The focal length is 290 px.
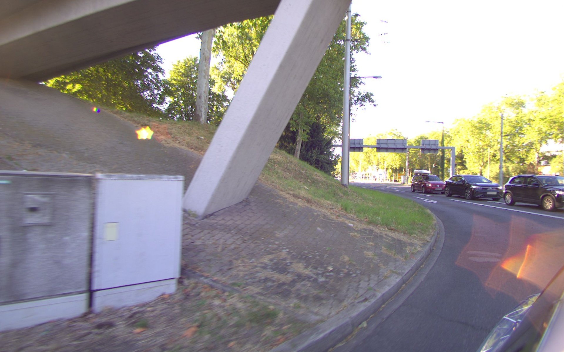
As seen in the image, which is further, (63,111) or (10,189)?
(63,111)

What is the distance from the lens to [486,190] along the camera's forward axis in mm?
17664

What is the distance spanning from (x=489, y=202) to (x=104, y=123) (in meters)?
17.7

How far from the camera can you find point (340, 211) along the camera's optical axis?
22.4 feet

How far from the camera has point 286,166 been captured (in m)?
11.4

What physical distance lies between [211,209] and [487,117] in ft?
275

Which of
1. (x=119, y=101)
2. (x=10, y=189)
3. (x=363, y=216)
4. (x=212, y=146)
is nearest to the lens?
(x=10, y=189)

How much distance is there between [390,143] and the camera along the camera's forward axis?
146 ft

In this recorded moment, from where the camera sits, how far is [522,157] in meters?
75.5

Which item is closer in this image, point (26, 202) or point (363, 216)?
point (26, 202)

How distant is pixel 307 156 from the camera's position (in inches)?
1096

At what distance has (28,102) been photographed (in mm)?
7883

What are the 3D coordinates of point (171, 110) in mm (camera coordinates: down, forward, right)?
(-9141, 44241, -16216)

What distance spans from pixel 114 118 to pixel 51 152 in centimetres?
340

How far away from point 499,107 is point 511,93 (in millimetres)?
4106

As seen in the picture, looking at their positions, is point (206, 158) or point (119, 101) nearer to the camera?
point (206, 158)

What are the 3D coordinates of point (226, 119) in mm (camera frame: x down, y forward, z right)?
(-860, 4862, -854)

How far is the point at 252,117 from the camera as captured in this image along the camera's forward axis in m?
4.70

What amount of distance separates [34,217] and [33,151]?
158 inches

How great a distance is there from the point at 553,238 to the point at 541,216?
4.48 meters

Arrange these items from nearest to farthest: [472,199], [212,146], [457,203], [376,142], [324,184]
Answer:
1. [212,146]
2. [324,184]
3. [457,203]
4. [472,199]
5. [376,142]

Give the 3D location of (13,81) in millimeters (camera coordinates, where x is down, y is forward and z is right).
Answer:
(-2849, 9433, -8579)

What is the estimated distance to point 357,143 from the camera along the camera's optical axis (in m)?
45.2
